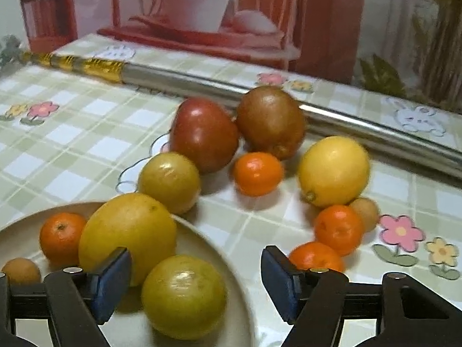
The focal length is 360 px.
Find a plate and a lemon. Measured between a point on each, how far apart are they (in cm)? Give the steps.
Plate: pixel (127, 330), depth ~ 19.2 cm
Lemon: pixel (137, 223), depth ~ 19.5 cm
Offset in the image plane ~ 6.5 cm
Depth offset = 19.5 - 19.2 = 0.3 cm
Distance = sqrt(offset in the image plane**2 + depth offset**2) = sqrt(6.5**2 + 0.3**2) = 6.5 cm
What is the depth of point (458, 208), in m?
0.256
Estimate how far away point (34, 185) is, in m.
0.304
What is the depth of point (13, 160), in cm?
33.5
